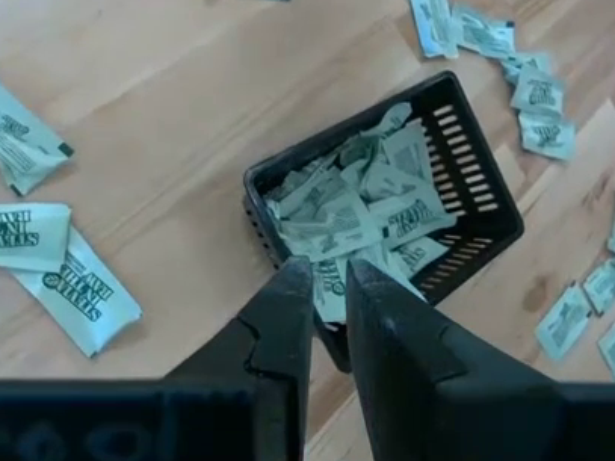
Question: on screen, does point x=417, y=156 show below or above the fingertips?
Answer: Point x=417, y=156 appears above the fingertips in the camera image.

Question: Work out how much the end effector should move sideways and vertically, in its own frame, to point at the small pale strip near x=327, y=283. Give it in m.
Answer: To center the small pale strip near x=327, y=283 on the tool axis, the gripper moves 0.011 m right and 0.084 m down.

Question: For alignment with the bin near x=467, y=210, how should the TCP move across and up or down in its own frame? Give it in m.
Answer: To center the bin near x=467, y=210 on the tool axis, the gripper moves 0.106 m right and 0.061 m down.

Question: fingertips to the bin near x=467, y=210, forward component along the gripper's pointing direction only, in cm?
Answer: Projected onto the approach axis, the distance from the fingertips to the bin near x=467, y=210 comes to 20.3 cm.

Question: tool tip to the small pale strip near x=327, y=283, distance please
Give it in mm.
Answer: From the fingertips, the distance to the small pale strip near x=327, y=283 comes to 170 mm.

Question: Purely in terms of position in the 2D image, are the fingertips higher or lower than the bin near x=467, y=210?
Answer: The fingertips are lower in the 2D image.

